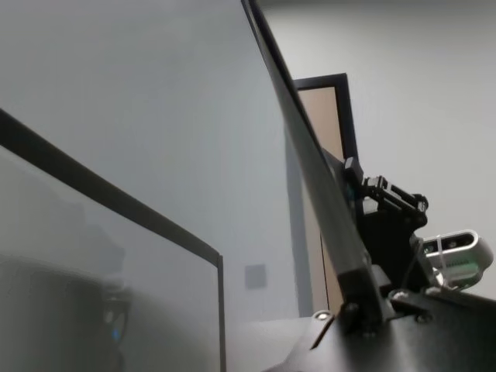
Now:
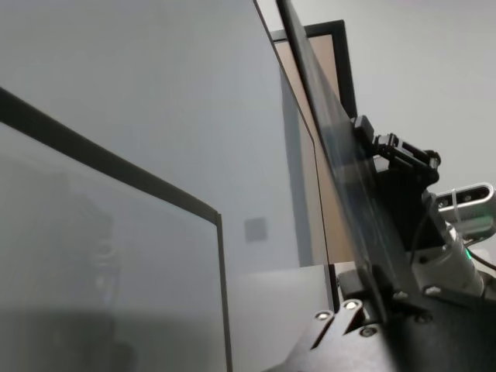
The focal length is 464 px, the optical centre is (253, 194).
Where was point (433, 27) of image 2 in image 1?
[433, 84]
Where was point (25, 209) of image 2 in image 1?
[32, 243]
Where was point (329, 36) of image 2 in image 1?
[332, 88]
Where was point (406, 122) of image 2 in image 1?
[406, 174]
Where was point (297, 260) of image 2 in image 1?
[297, 310]
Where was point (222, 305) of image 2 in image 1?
[220, 353]
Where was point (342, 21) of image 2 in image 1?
[344, 74]
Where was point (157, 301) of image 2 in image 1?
[156, 346]
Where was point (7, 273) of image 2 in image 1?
[9, 308]
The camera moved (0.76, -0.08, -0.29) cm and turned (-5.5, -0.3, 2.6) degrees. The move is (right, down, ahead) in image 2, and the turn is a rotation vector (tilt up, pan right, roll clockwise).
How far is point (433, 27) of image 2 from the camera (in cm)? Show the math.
Same point in image 1: (433, 84)
Lens distortion: small
With the camera's turn undone = (433, 84) rotated by (5.5, 0.3, -2.6) degrees = (435, 27)
Parallax in x = 435 - 433 = 2 px, too small to triangulate
Estimated depth ≈ 185.2 cm
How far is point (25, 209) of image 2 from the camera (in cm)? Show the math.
Same point in image 1: (32, 243)
Lens distortion: small
With the camera's turn undone = (32, 243) rotated by (5.5, 0.3, -2.6) degrees = (38, 208)
Parallax in x = 38 - 25 = 13 px
Pixels from centre = 38 - 253 = -215 px
Depth = (focal length * move right - pixels from centre * move ahead) / parallax = (464 * 0.76 - (-215) * (-0.29)) / 13 = (352.64 - 62.35) / 13 = 290.29 / 13 = 22.3 cm
